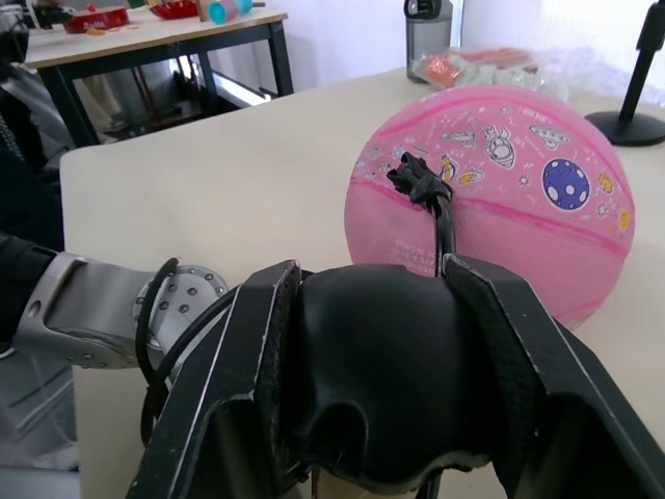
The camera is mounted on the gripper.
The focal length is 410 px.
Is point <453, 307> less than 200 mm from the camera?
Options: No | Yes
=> Yes
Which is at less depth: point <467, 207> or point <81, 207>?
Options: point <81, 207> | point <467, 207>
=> point <467, 207>
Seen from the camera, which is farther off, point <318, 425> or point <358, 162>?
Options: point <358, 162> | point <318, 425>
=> point <358, 162>
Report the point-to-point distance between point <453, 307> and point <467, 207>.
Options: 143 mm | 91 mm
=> 143 mm
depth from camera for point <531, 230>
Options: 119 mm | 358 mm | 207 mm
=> 207 mm
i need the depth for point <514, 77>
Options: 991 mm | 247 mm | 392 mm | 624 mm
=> 624 mm
